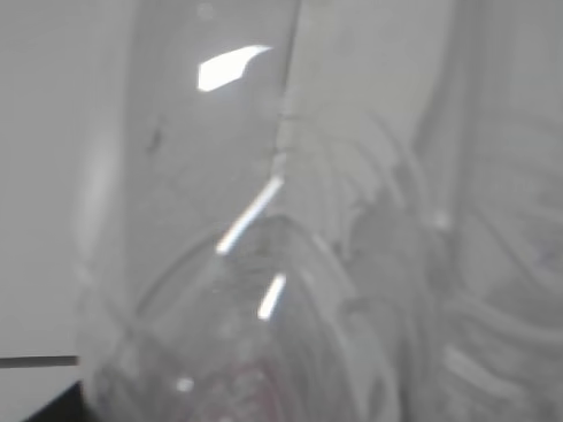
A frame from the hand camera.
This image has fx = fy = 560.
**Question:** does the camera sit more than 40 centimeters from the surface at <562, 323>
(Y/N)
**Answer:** N

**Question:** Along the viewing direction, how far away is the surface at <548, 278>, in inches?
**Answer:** 12.1 inches

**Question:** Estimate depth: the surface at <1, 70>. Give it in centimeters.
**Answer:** 37.1 centimeters

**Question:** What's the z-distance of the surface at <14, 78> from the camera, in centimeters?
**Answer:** 37.3 centimeters

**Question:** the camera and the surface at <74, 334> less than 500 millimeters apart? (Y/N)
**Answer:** Y

